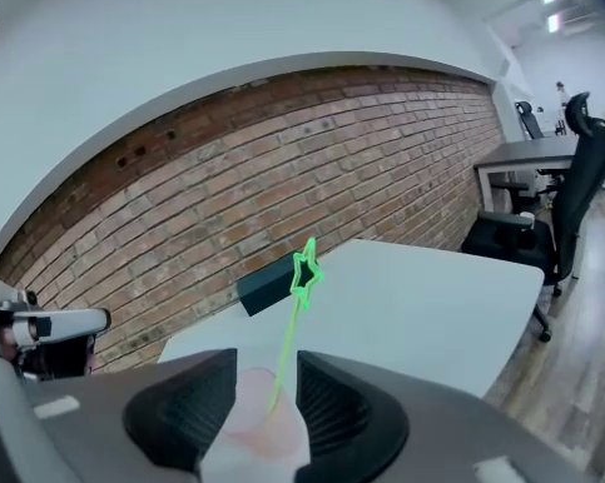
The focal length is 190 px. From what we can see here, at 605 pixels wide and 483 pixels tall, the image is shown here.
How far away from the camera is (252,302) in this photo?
49.2 cm

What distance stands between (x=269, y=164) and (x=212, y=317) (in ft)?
1.908

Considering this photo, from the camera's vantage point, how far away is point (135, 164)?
46.4cm

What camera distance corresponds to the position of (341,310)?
0.390 meters

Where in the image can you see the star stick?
(289, 344)

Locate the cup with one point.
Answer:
[258,444]

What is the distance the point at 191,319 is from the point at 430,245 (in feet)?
3.951

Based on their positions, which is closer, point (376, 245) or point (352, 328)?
point (352, 328)

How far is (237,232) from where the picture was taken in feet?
2.002

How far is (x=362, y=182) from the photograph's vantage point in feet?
2.547

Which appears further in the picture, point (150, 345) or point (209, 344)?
point (150, 345)

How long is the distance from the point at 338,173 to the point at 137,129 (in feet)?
2.470

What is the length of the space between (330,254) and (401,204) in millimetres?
453

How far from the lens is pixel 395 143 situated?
2.737 ft

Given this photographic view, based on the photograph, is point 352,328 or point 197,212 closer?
point 352,328

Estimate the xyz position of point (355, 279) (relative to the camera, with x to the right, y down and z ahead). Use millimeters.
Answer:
(138, 97, 486)

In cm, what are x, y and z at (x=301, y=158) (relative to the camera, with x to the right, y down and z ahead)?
(0.1, -30.5, 67.4)

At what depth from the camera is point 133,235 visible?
0.476 metres

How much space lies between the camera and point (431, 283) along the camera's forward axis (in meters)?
0.350
